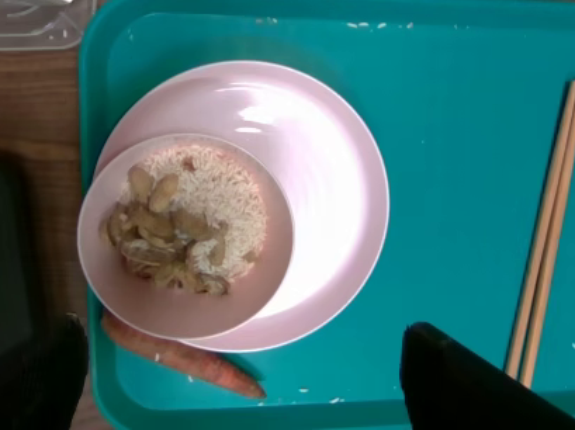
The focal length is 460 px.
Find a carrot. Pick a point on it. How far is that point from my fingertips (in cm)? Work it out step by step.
Where the fingertips would meet: pixel (242, 340), depth ≈ 9.5 cm
Carrot: pixel (196, 361), depth ≈ 29.7 cm
Ahead = object depth − fingertip depth = 29.7 − 9.5 = 20.2 cm
Right of the fingertips ≈ -3.2 cm
Down from the fingertips ≈ 8.6 cm
Distance = √(ahead² + right² + down²) = √(20.2² + (-3.2)² + 8.6²) = 22.2 cm
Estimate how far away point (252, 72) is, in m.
0.275
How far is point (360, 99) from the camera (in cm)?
30.0
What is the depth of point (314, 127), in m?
0.291
